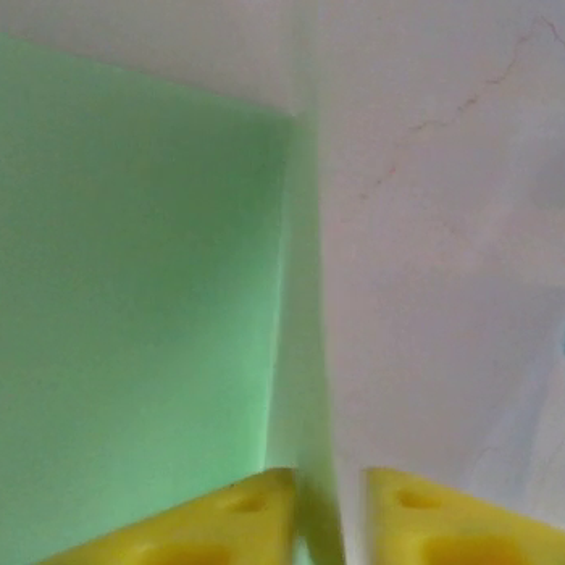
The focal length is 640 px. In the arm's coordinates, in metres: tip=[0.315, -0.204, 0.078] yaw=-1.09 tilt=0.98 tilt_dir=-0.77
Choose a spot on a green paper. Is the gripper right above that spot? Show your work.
Green paper: pixel (71, 217)
Spot straight below the gripper: (81, 406)
Error right in the image ~ 0.001 m
Error up in the image ~ 0.039 m
Image right, in the arm's axes = (cos(yaw), sin(yaw)) = (cos(-1.09), sin(-1.09)) = (0.462, -0.887)
Image up, in the arm's axes = (-sin(yaw), cos(yaw)) = (0.887, 0.462)
Move = error right * image right + error up * image up = 0.001 * (0.462, -0.887) + 0.039 * (0.887, 0.462) = (0.035, 0.017) m
Goal = tip + move = (0.315, -0.204) + (0.035, 0.017) = (0.350, -0.187) m
Length of the move = sqrt(0.035**2 + 0.017**2) = 0.039 m
Lined up (within 0.02 m)? 0.039 >= 0.02, so no
